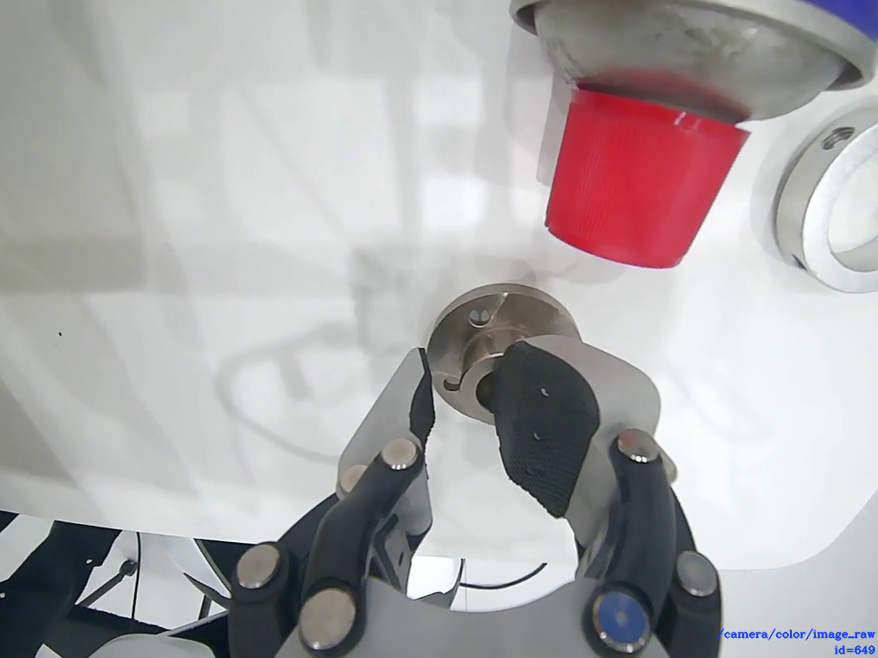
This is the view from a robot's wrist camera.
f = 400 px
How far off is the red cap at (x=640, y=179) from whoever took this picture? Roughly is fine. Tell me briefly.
The camera is 3 inches from the red cap at (x=640, y=179).
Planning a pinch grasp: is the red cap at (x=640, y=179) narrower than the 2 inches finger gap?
yes
